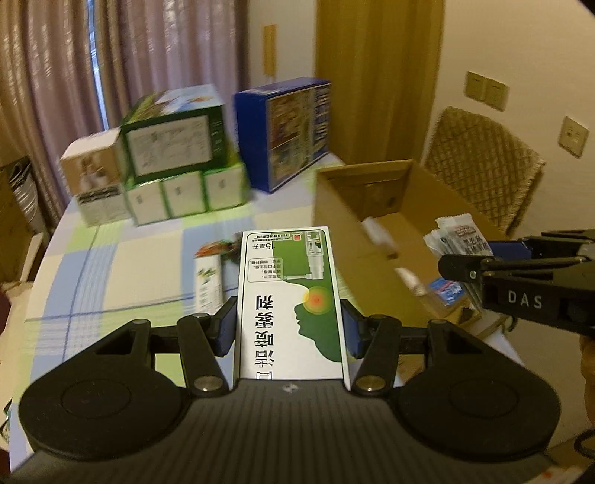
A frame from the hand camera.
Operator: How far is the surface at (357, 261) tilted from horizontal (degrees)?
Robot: ~86 degrees
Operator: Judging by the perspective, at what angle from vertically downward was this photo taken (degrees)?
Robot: ~48 degrees
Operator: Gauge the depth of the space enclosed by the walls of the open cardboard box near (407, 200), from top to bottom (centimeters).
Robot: ~12.7 cm
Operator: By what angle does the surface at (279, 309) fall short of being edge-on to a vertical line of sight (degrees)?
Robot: ~80 degrees
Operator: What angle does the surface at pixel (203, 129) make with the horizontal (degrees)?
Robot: ~89 degrees
